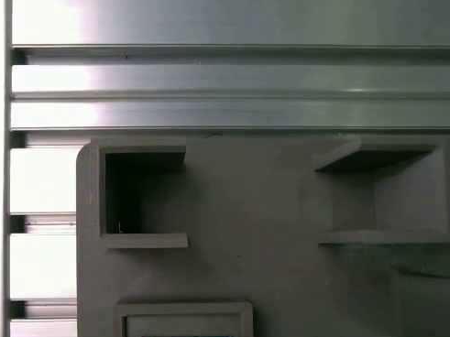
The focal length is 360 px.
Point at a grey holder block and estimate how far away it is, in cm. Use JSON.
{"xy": [389, 182], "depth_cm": 15.1}
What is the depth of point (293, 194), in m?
0.164
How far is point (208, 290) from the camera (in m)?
0.161
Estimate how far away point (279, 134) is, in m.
0.172
